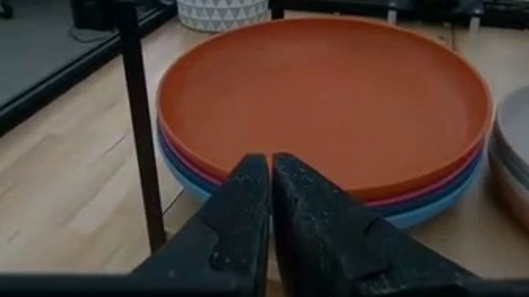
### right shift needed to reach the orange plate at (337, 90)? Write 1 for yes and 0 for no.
1

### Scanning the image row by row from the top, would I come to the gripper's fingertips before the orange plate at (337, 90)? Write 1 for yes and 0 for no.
0.

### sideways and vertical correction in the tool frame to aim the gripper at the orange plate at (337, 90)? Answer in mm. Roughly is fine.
Right by 61mm, then down by 60mm.

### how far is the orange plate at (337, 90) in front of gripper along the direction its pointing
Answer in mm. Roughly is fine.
226mm.

